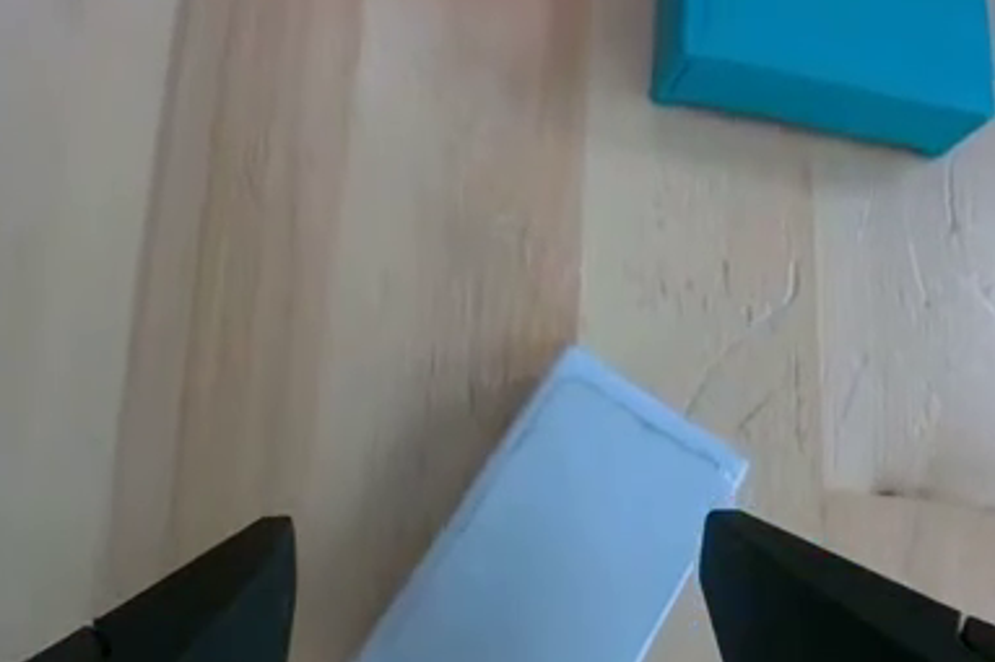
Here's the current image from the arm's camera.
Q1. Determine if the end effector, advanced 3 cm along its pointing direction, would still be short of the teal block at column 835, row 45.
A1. yes

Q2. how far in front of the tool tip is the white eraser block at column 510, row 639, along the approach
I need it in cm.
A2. around 0.6 cm

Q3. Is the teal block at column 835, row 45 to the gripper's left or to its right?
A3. right

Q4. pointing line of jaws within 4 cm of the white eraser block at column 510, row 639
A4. yes

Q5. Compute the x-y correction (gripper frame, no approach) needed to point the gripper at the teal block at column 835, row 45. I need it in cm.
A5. right 6.1 cm, up 6.5 cm

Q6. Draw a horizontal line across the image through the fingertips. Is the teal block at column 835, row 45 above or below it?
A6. above

